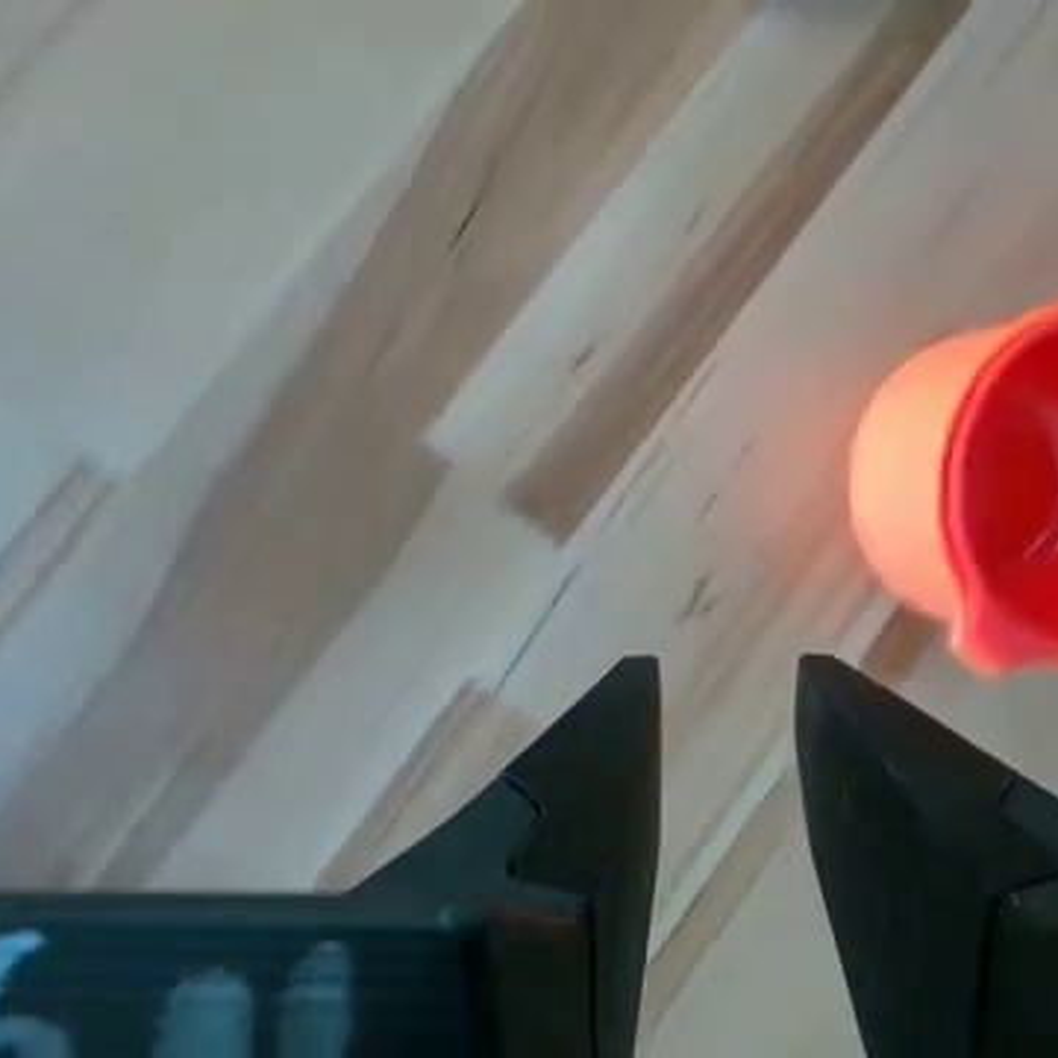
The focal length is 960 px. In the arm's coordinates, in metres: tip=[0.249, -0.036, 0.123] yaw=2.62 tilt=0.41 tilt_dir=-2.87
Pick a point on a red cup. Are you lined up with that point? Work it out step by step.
Red cup: at (1047, 436)
Where the gripper would land: (535, 583)
Offset right in the image ~ 0.138 m
Offset up in the image ~ 0.038 m
Image right, in the arm's axes = (cos(yaw), sin(yaw)) = (cos(2.62), sin(2.62)) = (-0.867, 0.498)
Image up, in the arm's axes = (-sin(yaw), cos(yaw)) = (-0.498, -0.867)
Move = offset right * image right + offset up * image up = 0.138 * (-0.867, 0.498) + 0.038 * (-0.498, -0.867) = (-0.139, 0.036) m
Goal = tip + move = (0.249, -0.036) + (-0.139, 0.036) = (0.110, 0.000) m
Distance to move = sqrt((-0.139)**2 + 0.036**2) = 0.144 m
Lined up (within 0.02 m)? 0.144 >= 0.02, so no
